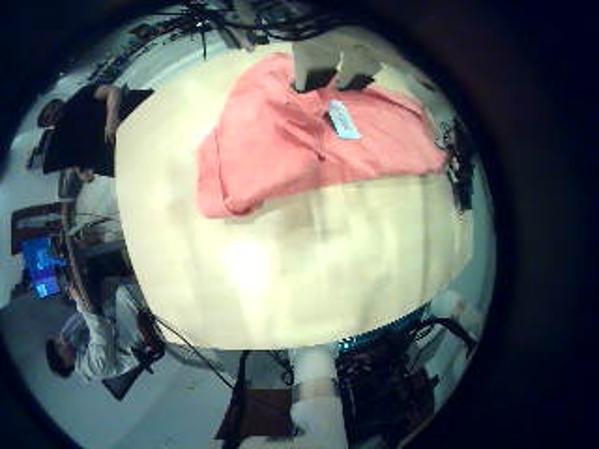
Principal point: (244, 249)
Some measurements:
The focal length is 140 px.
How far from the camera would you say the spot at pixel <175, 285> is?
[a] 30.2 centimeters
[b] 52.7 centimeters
a
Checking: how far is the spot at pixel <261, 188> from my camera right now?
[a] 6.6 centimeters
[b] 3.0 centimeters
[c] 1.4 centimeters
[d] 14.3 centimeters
d
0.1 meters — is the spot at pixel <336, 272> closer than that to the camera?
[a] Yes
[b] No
b
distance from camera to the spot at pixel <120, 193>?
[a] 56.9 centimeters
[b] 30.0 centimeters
b
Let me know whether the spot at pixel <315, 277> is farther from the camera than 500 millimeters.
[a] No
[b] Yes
a
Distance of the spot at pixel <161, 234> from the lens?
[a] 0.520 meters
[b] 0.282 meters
b
